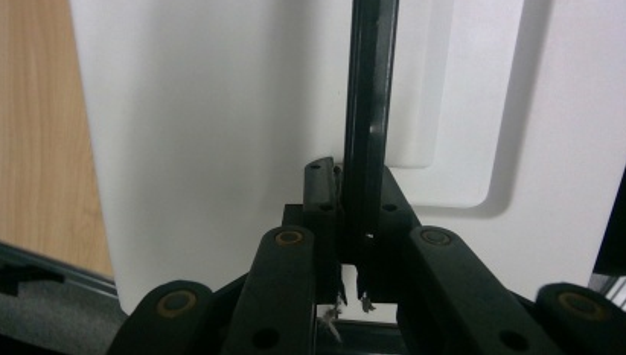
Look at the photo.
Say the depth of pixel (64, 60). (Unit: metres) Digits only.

0.344

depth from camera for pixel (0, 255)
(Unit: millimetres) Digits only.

1140

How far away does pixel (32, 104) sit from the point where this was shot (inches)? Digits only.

14.2

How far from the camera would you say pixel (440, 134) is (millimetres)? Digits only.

174

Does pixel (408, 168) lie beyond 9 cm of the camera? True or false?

true

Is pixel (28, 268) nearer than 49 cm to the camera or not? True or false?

false

